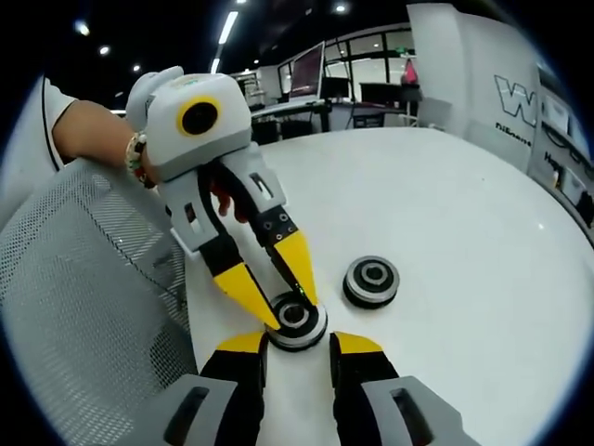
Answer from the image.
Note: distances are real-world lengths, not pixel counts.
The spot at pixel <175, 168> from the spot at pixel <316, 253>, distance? Somewhere around 14.1 cm.
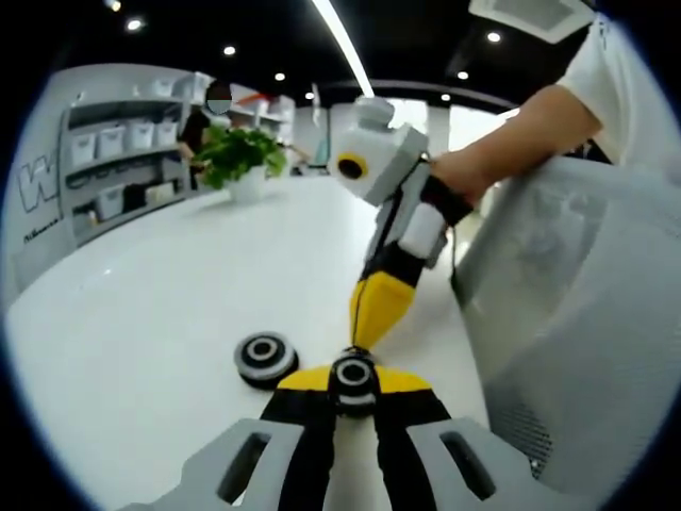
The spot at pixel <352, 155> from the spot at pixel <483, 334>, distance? Somewhere around 21.3 cm.
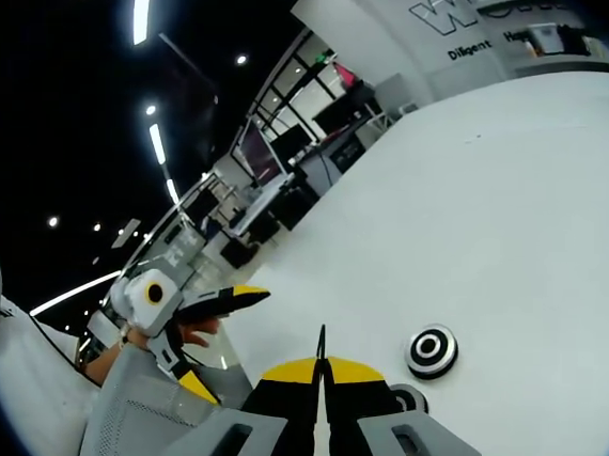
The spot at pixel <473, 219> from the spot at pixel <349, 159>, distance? Somewhere around 207.9 cm.
